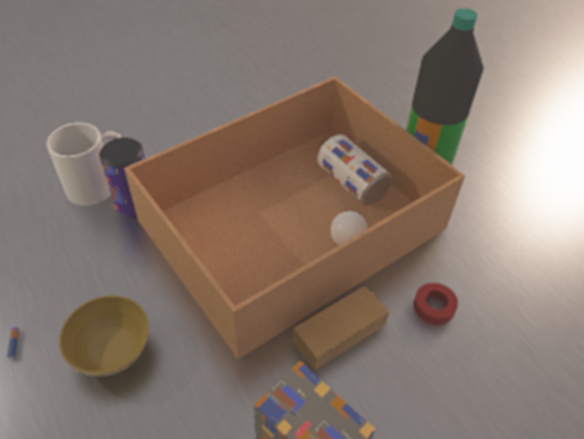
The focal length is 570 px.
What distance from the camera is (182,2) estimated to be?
138.5cm

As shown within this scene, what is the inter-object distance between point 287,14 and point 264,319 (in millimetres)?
873

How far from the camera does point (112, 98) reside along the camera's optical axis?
113.2cm

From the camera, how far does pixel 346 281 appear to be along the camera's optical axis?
0.824 m

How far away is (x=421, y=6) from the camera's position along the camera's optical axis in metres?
1.391

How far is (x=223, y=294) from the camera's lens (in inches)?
27.33

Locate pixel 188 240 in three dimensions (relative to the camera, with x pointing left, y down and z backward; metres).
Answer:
(0.164, 0.033, -0.897)

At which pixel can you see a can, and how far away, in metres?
[116,174], 0.849 metres

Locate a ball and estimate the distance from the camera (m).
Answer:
(346, 226), 0.856 m

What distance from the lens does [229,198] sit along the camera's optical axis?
3.140 ft

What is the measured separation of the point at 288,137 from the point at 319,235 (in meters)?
0.207

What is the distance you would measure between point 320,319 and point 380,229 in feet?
0.479

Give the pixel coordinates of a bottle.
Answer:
(447,87)

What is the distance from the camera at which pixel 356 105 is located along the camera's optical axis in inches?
38.30

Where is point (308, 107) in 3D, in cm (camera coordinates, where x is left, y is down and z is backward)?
(-2.9, -19.6, -99.6)

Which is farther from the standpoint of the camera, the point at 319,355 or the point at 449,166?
the point at 449,166

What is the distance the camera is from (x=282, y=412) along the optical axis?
55.9 centimetres

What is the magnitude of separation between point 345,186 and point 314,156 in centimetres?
11.4
